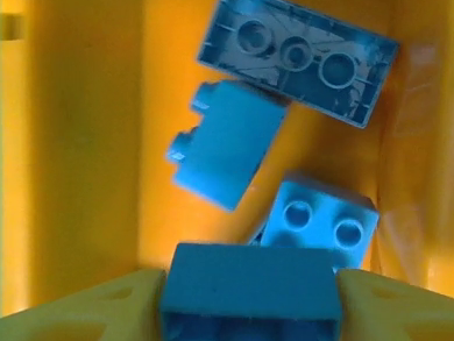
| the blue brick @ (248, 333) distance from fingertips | 14mm |
